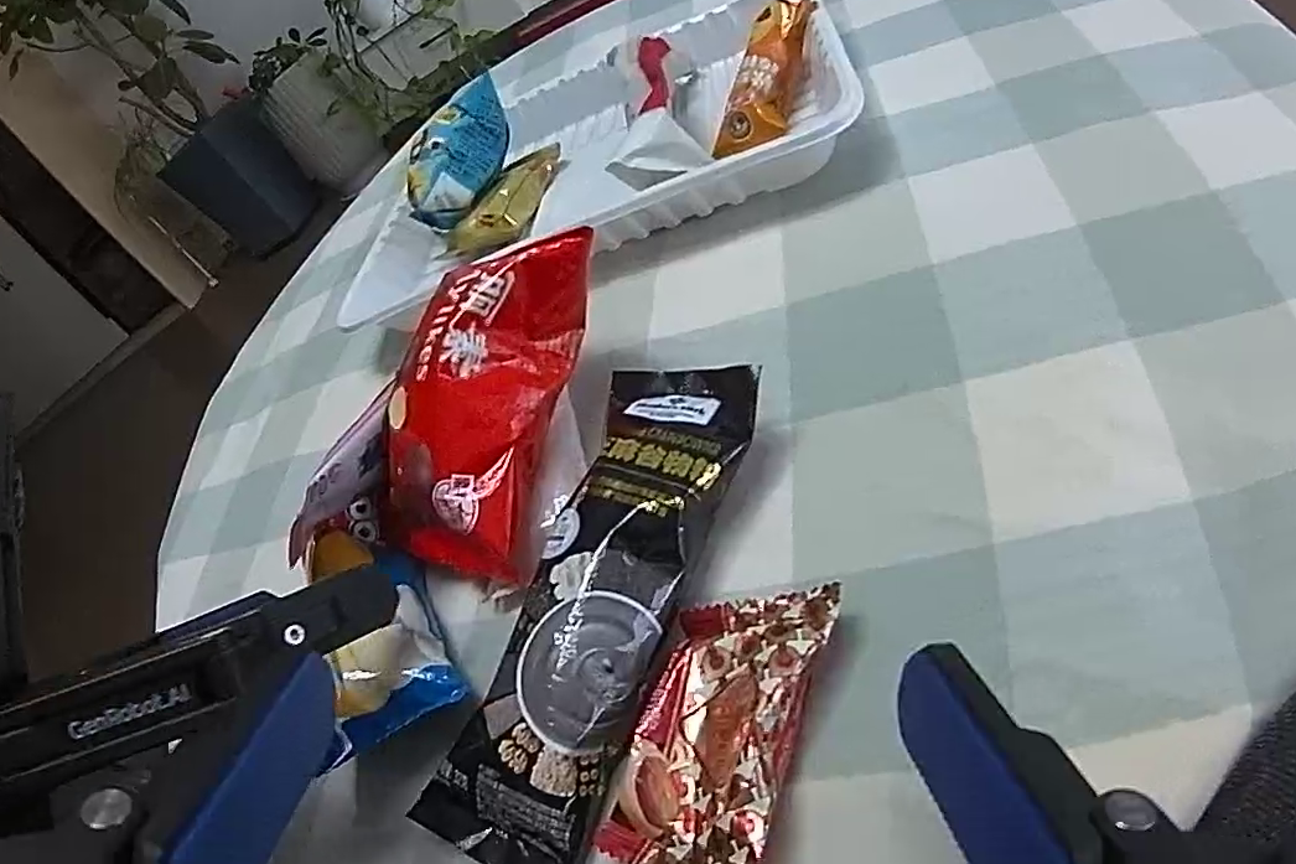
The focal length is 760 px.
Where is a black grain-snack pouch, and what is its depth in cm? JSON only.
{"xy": [517, 793], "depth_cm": 17.3}
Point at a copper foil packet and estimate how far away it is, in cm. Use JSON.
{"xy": [703, 776], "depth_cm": 15.9}
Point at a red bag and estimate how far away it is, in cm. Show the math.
Pixel: (496, 346)
Opposite edges: (441, 565), (513, 248)
Size in the image = sqrt((513 - 441)^2 + (565 - 248)^2) = 325 px
True size ≈ 10.6 cm
Depth = focal length * true size / size in the image = 760 * 10.6 / 325 = 24.8 cm
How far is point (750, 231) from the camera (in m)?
0.296
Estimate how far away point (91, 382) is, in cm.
329.4
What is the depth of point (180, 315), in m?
2.914
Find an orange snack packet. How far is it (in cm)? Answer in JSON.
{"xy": [778, 44], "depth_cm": 32.3}
